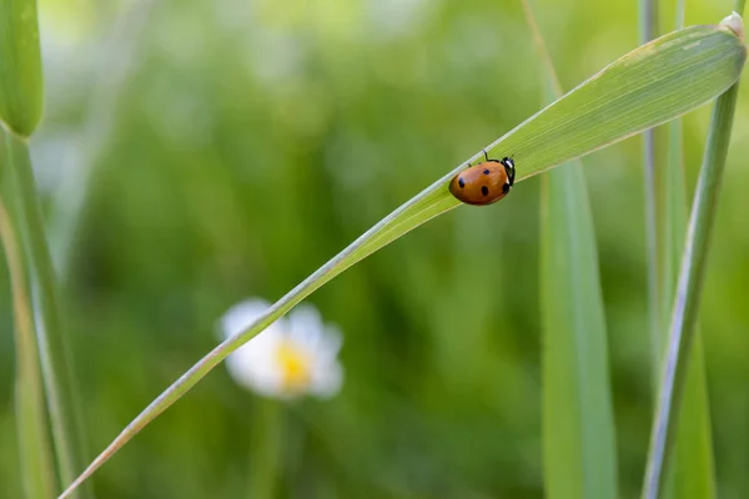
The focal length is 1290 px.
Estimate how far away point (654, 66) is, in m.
0.12
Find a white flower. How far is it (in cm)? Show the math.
Position in the image: (285, 352)
Edges: (221, 329), (342, 373)
Apparent size = √((342 − 221)² + (373 − 329)²) = 129 px
Actual size ≈ 2.6 cm
Distance from the camera = focal length × actual size ÷ apparent size = 1290 × 2.6 ÷ 129 = 26.0 cm
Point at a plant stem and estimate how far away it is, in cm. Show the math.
Position in the image: (688, 293)
Edges: (651, 495), (740, 1)
Apparent size = √((740 − 651)² + (495 − 1)²) = 502 px
Actual size ≈ 4.9 cm
Distance from the camera = focal length × actual size ÷ apparent size = 1290 × 4.9 ÷ 502 = 12.6 cm
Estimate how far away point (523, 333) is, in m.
0.29
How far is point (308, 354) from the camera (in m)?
0.26
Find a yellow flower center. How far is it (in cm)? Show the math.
Position in the image: (293, 366)
Edges: (286, 339), (300, 391)
Apparent size = √((300 − 286)² + (391 − 339)²) = 54 px
Actual size ≈ 1.0 cm
Distance from the camera = focal length × actual size ÷ apparent size = 1290 × 1.0 ÷ 54 = 23.9 cm
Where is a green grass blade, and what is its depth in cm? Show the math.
Position in the image: (533, 151)
Edges: (69, 490), (728, 31)
Apparent size = √((728 − 69)² + (490 − 31)²) = 803 px
Actual size ≈ 7.7 cm
Distance from the camera = focal length × actual size ÷ apparent size = 1290 × 7.7 ÷ 803 = 12.4 cm
